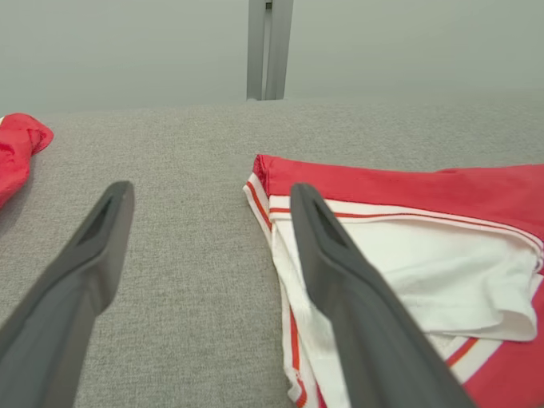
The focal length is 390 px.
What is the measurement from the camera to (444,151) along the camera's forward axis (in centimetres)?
38.5

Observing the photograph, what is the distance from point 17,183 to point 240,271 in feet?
0.61

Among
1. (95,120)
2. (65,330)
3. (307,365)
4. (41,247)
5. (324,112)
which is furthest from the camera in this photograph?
(324,112)

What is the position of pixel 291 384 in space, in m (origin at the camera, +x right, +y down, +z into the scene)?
(0.008, 0.083, 0.190)

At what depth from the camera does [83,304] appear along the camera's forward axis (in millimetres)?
70

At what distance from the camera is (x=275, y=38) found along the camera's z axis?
742mm

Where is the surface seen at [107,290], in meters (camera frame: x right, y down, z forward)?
(-0.035, 0.019, 0.081)

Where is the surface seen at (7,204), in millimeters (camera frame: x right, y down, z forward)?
(-209, 1, 279)

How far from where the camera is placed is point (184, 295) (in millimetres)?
233

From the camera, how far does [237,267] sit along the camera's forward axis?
25.3 centimetres

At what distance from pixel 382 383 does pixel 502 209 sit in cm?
25.3

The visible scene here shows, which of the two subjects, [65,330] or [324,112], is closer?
[65,330]

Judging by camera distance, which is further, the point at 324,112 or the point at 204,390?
the point at 324,112

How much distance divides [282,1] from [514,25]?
19.61 inches

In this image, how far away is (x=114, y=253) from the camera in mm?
83

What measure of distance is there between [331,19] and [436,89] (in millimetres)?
301

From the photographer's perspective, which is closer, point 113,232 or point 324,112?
point 113,232

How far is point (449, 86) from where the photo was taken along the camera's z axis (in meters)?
0.90

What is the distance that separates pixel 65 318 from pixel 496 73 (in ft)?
3.43

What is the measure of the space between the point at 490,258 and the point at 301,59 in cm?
62.2

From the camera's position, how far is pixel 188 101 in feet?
2.55

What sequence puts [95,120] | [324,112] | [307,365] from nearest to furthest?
[307,365], [95,120], [324,112]

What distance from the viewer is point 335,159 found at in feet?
1.18
